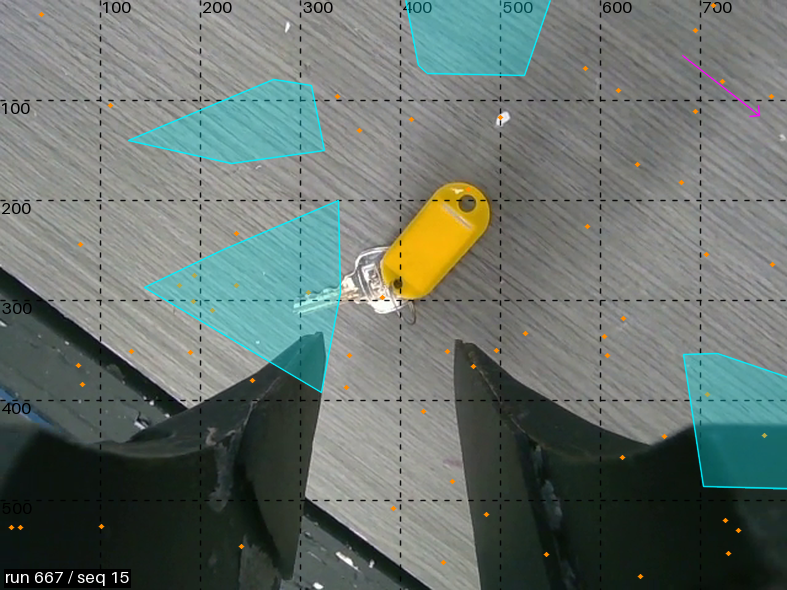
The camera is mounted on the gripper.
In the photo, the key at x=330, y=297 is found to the left of the gripper.
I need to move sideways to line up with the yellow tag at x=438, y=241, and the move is two centimetres right.
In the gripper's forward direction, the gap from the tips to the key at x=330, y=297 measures four centimetres.
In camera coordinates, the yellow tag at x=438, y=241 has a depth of seventeen centimetres.
